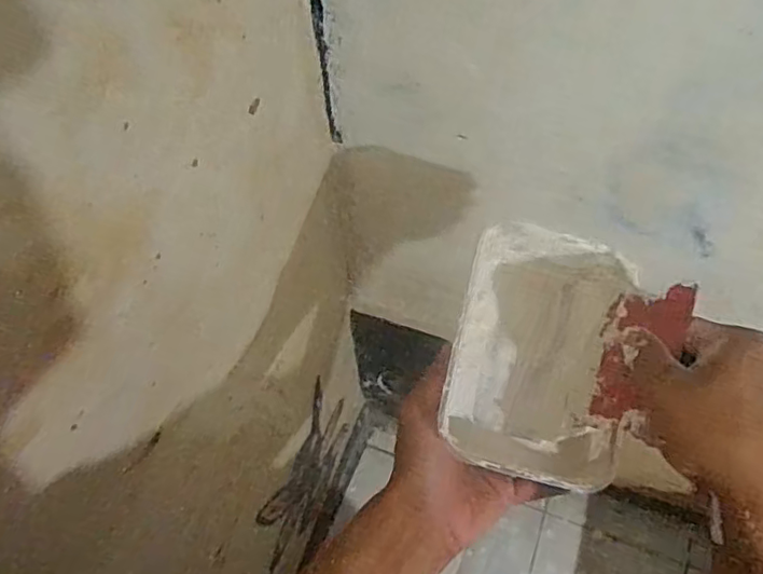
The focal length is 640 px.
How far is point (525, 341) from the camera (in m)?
0.41
